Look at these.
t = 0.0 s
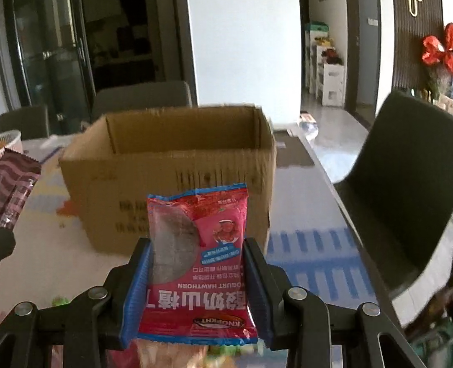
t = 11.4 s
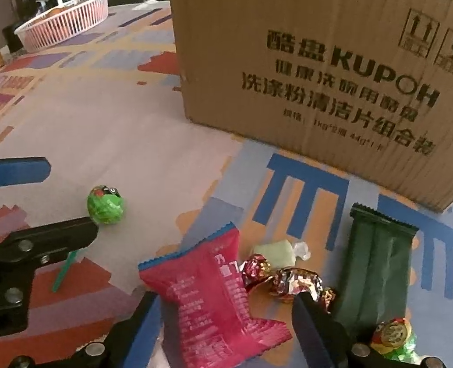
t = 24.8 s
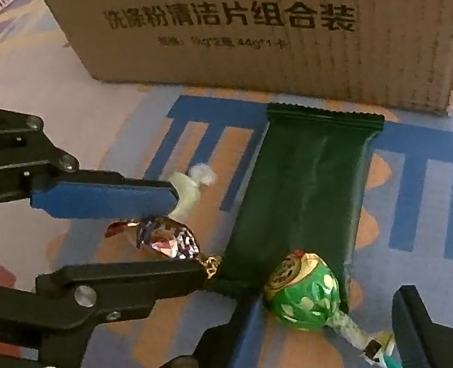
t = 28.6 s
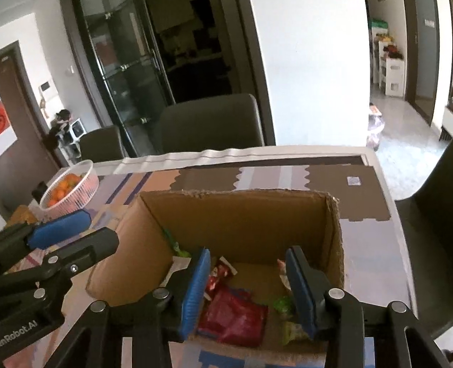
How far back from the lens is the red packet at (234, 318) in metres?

0.24 m

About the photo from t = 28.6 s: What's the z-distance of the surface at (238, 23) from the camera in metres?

1.06 m

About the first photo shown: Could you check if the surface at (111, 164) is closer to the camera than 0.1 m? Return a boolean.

False

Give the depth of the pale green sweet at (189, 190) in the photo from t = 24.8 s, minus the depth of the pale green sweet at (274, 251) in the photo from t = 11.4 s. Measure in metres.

0.02 m

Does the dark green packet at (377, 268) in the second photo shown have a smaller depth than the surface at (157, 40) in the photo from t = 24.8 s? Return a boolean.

True

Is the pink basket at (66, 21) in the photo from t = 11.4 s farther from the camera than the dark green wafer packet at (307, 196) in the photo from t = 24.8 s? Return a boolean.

True

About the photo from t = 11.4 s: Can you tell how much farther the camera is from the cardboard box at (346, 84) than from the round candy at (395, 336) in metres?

0.05 m

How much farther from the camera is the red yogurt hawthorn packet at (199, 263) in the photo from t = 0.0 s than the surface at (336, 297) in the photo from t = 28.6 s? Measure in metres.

0.04 m

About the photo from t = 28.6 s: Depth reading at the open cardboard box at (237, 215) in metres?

0.24 m

